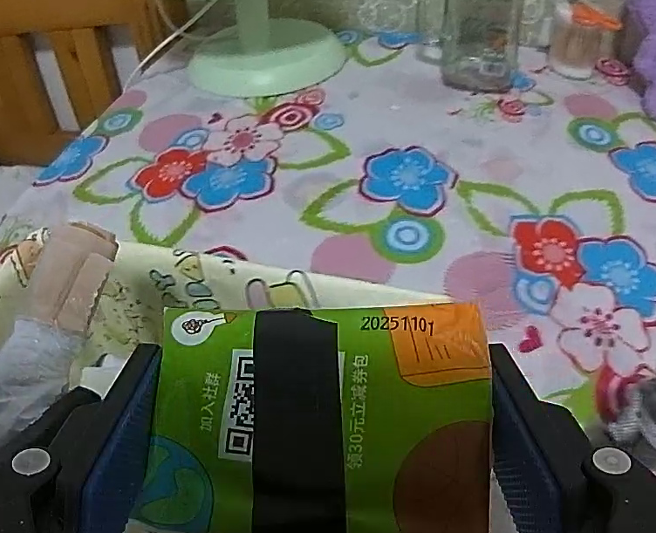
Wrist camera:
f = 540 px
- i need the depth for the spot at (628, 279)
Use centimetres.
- 31.6 centimetres
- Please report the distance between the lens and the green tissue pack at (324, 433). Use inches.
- 3.9 inches
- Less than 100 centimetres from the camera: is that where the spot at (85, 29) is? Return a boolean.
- True
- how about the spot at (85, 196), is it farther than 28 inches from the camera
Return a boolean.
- False
